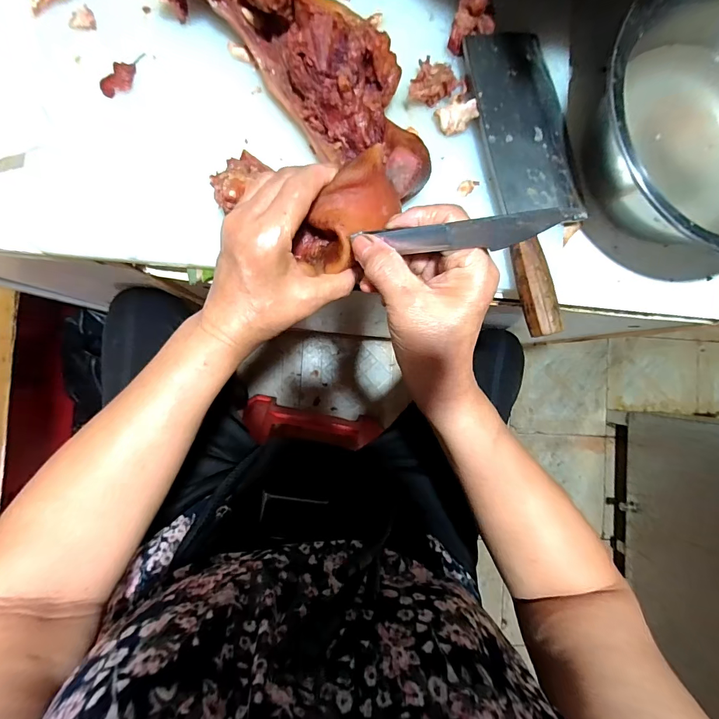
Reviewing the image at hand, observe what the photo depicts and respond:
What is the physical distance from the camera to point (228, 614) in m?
0.191

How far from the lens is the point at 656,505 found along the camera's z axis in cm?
93.0

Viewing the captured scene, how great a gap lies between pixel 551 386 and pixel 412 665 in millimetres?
1049

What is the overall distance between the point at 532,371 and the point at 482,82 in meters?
0.843

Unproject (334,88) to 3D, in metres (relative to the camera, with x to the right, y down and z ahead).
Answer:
(-0.021, -0.220, 0.296)

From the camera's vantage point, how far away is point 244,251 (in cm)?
23.1

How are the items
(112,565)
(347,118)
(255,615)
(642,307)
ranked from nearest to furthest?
(255,615), (112,565), (347,118), (642,307)

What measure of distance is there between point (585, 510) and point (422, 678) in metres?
1.184

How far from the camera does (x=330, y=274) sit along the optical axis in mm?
269

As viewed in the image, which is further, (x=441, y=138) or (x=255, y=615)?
(x=441, y=138)

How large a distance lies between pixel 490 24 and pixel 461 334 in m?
0.335

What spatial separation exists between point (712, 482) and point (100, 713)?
1.088 metres

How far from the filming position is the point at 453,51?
0.354 metres

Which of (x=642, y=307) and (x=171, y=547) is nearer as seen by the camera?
(x=171, y=547)

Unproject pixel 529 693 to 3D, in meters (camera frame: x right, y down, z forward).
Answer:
(0.090, 0.178, 0.194)

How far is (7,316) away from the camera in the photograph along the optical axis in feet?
1.859

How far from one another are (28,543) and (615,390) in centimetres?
132.8

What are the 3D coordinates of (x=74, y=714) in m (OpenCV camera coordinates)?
(-0.122, 0.152, 0.156)

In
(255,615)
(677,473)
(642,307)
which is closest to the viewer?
(255,615)

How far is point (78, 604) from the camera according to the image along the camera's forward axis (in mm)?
231

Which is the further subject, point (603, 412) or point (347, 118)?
point (603, 412)

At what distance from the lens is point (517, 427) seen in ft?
3.391

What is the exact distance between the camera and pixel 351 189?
25.9cm
